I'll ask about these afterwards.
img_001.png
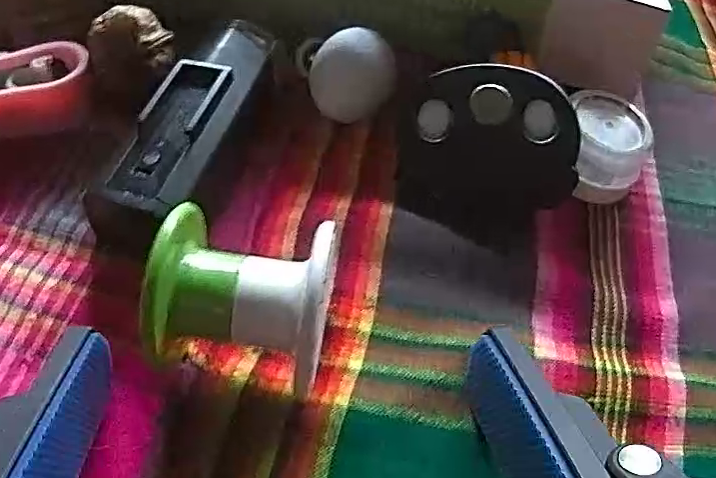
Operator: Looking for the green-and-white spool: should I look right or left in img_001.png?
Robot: left
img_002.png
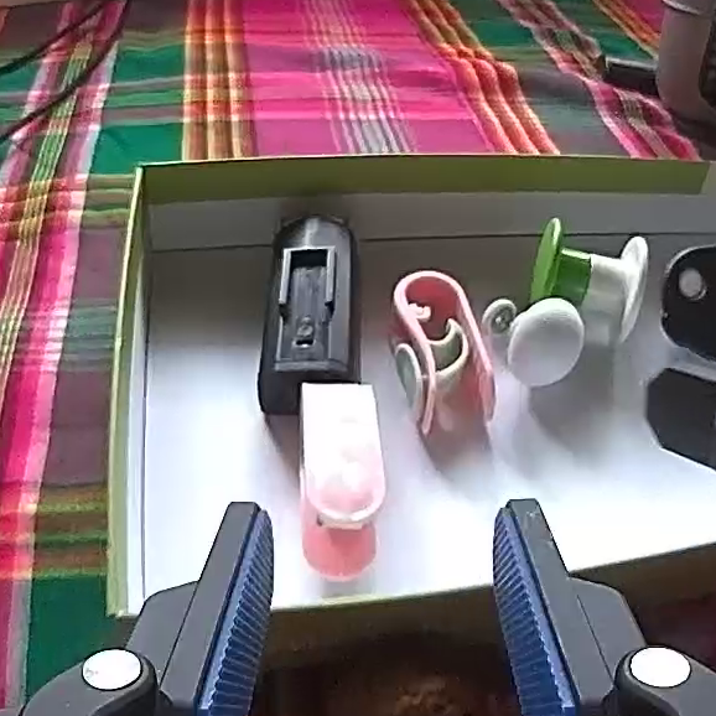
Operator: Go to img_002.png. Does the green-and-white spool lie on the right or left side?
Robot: right
